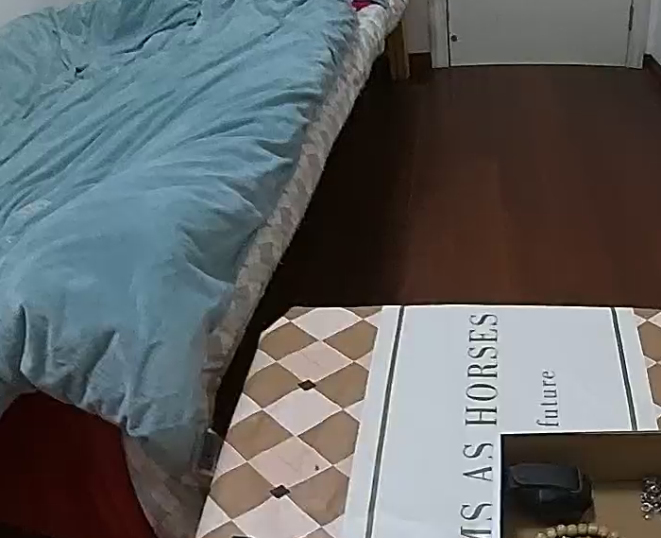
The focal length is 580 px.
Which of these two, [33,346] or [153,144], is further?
[153,144]

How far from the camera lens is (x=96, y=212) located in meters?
0.608

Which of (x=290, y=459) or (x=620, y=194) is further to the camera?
(x=620, y=194)

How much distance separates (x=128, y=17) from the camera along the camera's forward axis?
179.3 cm

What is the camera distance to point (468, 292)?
50.96 inches

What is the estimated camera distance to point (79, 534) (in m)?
0.701

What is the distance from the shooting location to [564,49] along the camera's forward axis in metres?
2.305

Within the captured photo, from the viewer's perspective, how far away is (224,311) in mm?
653

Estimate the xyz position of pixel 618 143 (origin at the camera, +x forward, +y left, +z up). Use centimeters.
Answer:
(173.5, -92.1, 45.2)

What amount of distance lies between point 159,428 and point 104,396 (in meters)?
0.063

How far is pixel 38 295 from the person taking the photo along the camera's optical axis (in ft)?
1.701

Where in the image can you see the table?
(303, 413)

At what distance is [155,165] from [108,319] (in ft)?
0.774

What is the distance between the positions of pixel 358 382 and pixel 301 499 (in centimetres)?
13.4

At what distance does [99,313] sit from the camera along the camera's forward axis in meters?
0.530

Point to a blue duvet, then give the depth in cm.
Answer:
[46,225], 60.6 cm

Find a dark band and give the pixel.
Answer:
[546, 485]

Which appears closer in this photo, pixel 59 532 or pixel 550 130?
pixel 59 532

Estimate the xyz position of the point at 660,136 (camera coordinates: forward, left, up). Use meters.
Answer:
(1.748, -1.100, 0.507)

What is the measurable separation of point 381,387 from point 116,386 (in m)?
0.258
